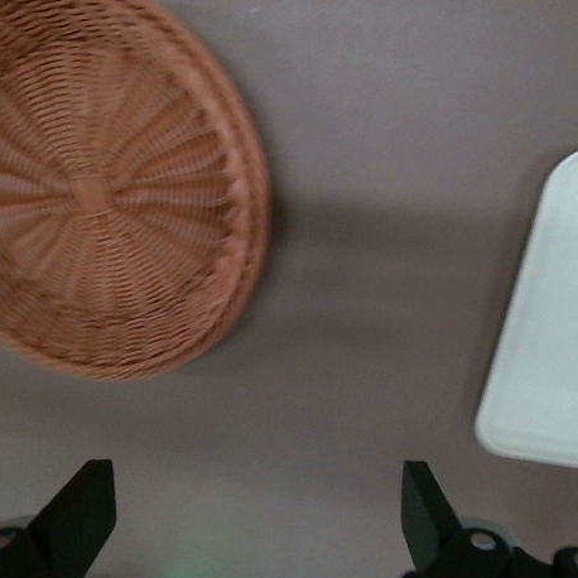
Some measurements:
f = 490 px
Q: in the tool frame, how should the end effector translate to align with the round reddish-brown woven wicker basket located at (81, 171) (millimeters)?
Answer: 159 mm to the left and 123 mm up should do it.
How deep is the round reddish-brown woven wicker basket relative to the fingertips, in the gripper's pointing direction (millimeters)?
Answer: Estimated 248 mm.
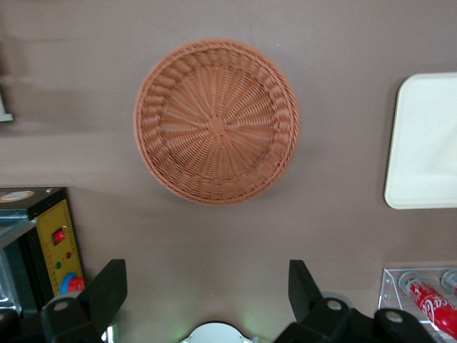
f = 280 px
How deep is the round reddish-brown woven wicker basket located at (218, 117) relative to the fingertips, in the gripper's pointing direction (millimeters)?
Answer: Estimated 384 mm.
